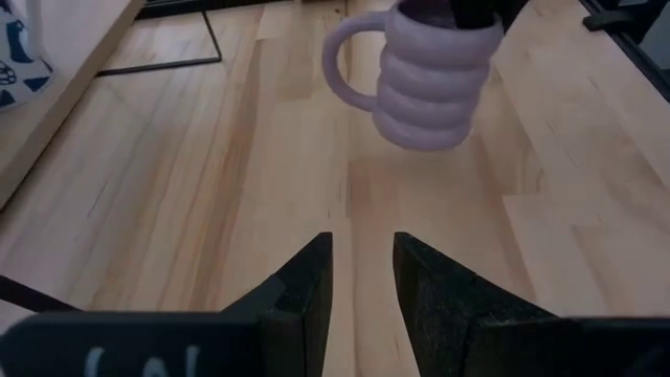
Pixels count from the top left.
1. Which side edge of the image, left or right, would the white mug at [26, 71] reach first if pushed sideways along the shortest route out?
left
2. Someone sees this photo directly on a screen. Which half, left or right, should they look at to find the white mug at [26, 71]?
left
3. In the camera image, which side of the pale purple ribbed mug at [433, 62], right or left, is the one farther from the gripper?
right
